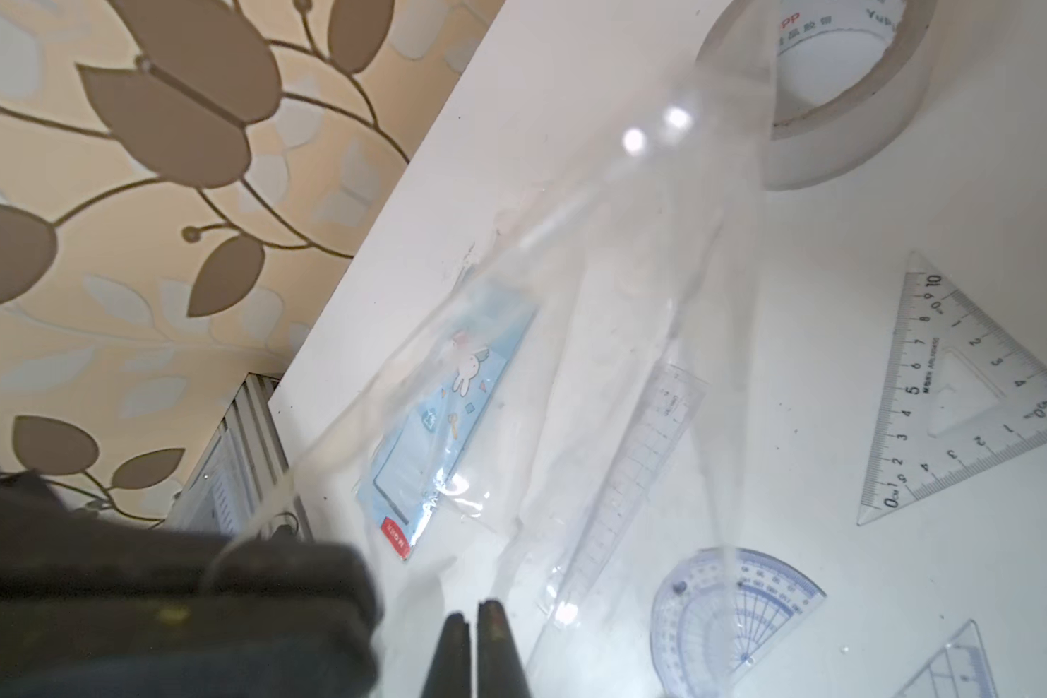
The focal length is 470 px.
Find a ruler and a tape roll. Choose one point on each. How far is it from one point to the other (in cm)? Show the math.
Ruler: pixel (972, 399), depth ~ 19.2 cm
Tape roll: pixel (859, 4), depth ~ 23.4 cm
Difference across the image ~ 18.0 cm
Depth difference = 23.4 - 19.2 = 4.2 cm
Distance = sqrt(difference across the image**2 + depth difference**2) = sqrt(18.0**2 + 4.2**2) = 18.5 cm
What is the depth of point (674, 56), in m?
0.316
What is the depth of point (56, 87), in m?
0.384
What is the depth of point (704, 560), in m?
0.242
